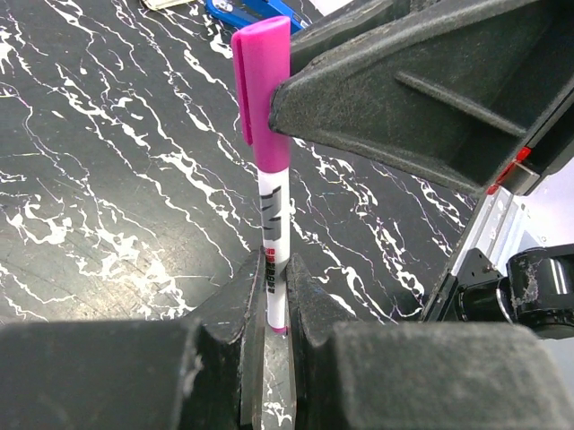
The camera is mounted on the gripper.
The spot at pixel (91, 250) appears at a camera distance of 28.7 cm.
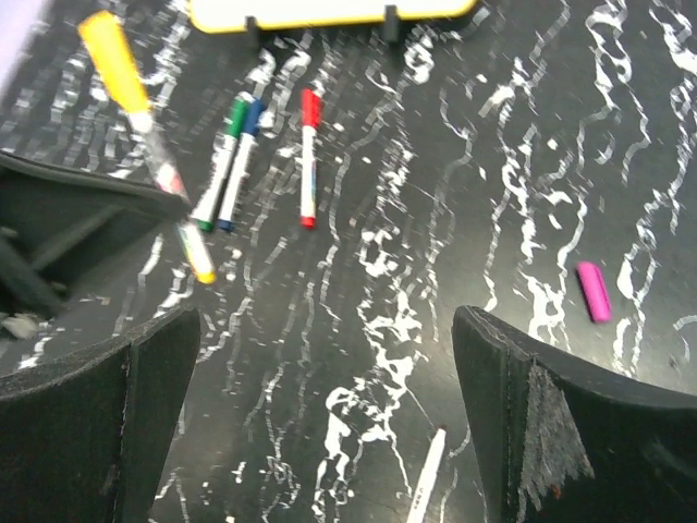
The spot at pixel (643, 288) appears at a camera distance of 29.6 cm.
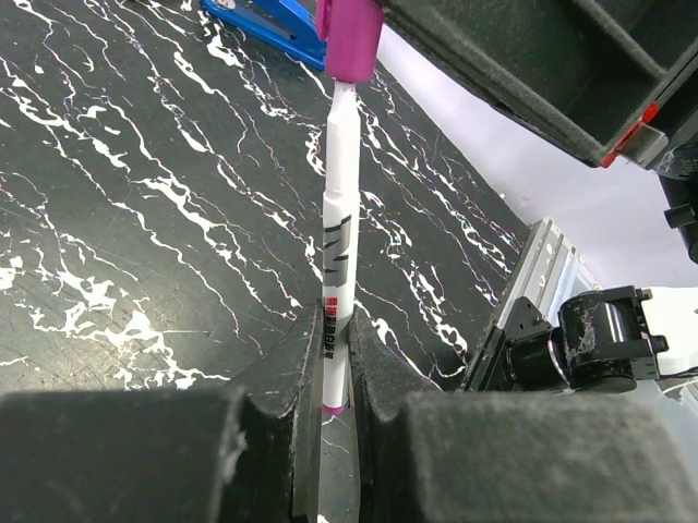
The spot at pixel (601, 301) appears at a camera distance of 38.0 cm.
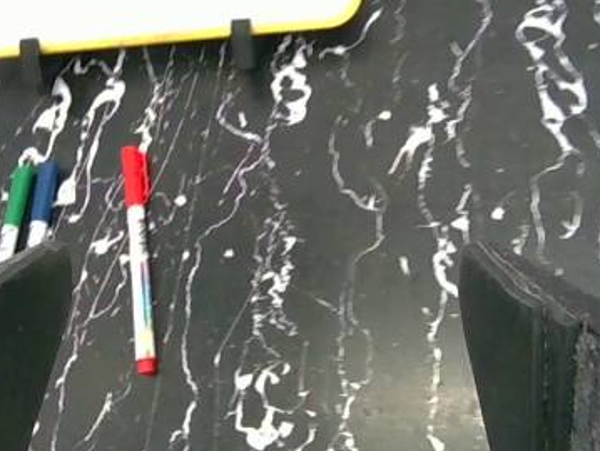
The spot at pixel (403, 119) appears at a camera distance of 39.6 cm.
